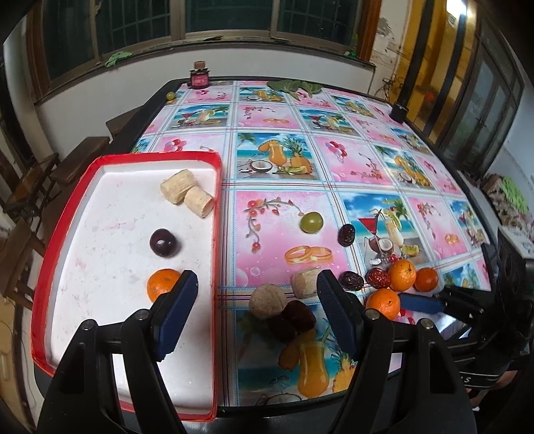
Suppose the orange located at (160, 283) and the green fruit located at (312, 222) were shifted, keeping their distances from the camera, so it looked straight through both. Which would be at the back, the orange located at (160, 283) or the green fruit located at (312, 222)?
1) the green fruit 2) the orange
1)
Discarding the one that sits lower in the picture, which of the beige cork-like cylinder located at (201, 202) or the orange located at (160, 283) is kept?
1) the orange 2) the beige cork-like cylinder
2)
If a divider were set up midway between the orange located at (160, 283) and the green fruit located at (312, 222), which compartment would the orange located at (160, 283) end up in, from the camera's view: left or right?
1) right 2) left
2)
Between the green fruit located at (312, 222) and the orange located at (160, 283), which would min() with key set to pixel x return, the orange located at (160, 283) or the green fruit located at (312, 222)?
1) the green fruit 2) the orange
2)
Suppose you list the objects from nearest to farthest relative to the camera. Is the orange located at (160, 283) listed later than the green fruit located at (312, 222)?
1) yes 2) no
2)
